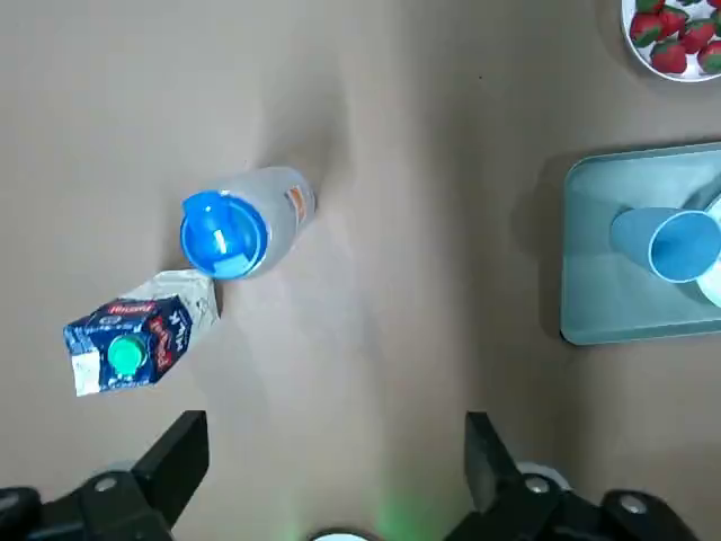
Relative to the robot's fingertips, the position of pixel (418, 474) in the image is lower.
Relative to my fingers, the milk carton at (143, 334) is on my left.
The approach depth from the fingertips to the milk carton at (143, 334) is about 24.6 centimetres.
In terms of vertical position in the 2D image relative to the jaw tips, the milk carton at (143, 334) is further up.
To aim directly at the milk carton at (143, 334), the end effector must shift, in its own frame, down.
